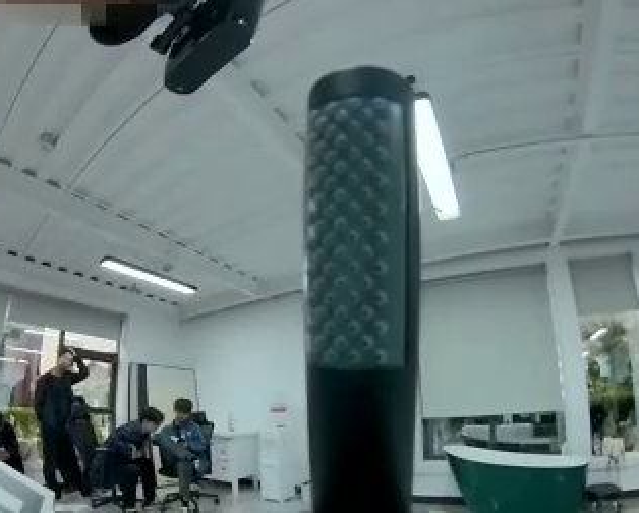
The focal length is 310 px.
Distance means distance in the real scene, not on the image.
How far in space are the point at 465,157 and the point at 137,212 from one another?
2743mm

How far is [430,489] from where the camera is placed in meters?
2.276

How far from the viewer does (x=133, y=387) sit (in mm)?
3903

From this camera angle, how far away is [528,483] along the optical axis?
1.494m

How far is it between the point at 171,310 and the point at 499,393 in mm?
4884

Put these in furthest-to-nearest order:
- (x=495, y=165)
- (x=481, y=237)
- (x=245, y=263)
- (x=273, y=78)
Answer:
(x=245, y=263), (x=481, y=237), (x=495, y=165), (x=273, y=78)

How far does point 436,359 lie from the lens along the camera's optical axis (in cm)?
301.2

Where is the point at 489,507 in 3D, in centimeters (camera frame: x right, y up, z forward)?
(127.0, -182.3, 155.6)

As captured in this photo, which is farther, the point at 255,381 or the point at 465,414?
the point at 255,381

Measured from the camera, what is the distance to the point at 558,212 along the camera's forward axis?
7.833 feet

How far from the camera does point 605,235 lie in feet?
7.955

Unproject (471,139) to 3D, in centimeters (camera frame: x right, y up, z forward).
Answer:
(102.0, 87.7, 207.3)

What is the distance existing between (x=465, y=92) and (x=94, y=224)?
3.016 metres

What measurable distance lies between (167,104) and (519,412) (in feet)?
12.513

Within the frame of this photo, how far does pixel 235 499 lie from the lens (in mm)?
2694

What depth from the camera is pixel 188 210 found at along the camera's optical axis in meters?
2.864

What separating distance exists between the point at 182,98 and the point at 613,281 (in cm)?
399.9

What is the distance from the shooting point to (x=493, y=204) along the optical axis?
8.759ft

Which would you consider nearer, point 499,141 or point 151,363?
point 499,141

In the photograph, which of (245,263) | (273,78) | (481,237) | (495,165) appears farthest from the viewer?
(245,263)

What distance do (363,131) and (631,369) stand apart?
370.5cm

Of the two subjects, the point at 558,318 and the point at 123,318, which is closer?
the point at 558,318

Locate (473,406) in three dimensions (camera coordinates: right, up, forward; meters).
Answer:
(1.572, -1.463, 2.619)
